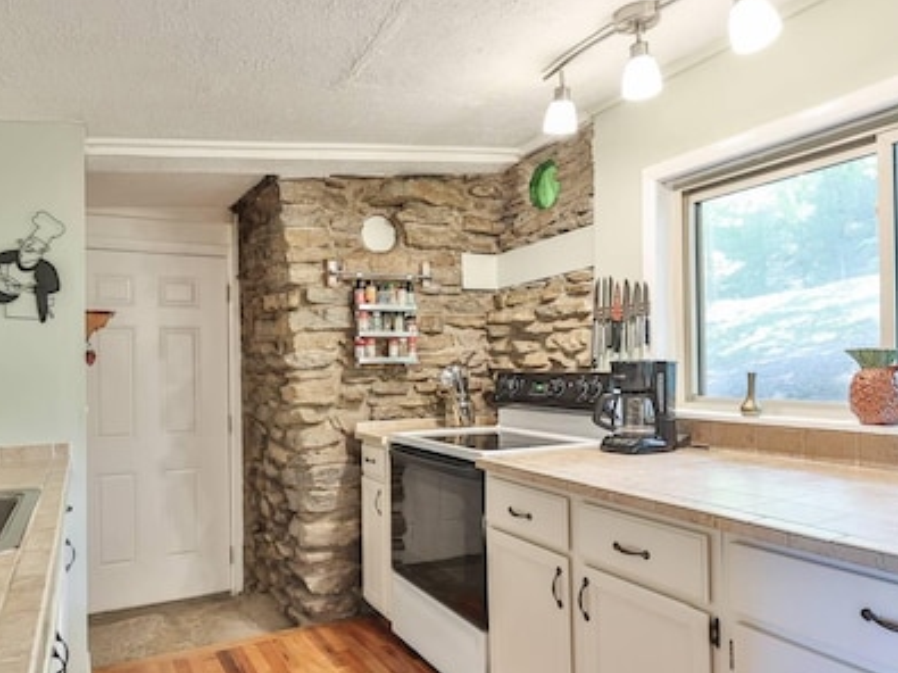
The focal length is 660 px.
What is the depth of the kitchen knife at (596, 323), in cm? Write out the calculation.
Edge pixels: (596, 277), (596, 368)
Physical span across the line of sight ≈ 35.8 cm
Apparent span = 368 - 277 = 91 px
Distance from the camera = focal length × physical span / apparent span = 660 × 35.8 / 91 = 259.6 cm
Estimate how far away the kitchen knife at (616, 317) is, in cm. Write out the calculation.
Edge pixels: (617, 281), (615, 354)
Physical span across the line of sight ≈ 27.8 cm
Apparent span = √((617 - 615)² + (354 - 281)²) = 73 px
Distance from the camera = focal length × physical span / apparent span = 660 × 27.8 / 73 = 251.3 cm
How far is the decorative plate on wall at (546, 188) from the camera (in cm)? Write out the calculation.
Edge pixels: (541, 162), (547, 210)
Physical span across the line of sight ≈ 21.3 cm
Apparent span = √((547 - 541)² + (210 - 162)²) = 48 px
Distance from the camera = focal length × physical span / apparent span = 660 × 21.3 / 48 = 292.9 cm
